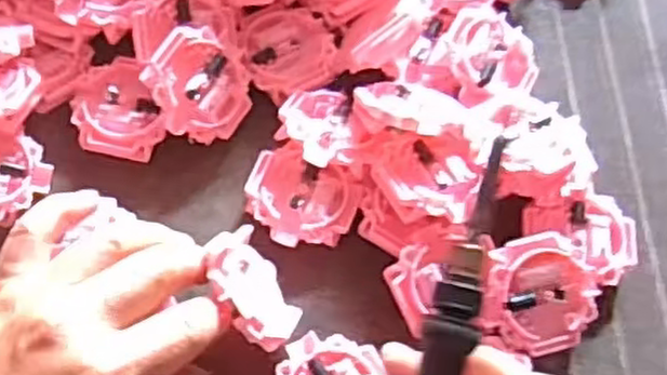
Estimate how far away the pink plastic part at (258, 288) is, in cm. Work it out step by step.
Edge pixels: (216, 236), (284, 347)
Actual size ~ 5.6 cm
Size in pixels = sqrt((284 - 216)**2 + (347 - 236)**2) = 130 px
Focal length ~ 780 px
Depth = focal length * actual size / size in pixels = 780 * 5.6 / 130 = 33.6 cm
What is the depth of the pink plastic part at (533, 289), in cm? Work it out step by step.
Edge pixels: (540, 233), (540, 359)
Actual size ~ 5.6 cm
Size in pixels = 359 - 233 = 126 px
Depth = focal length * actual size / size in pixels = 780 * 5.6 / 126 = 34.7 cm
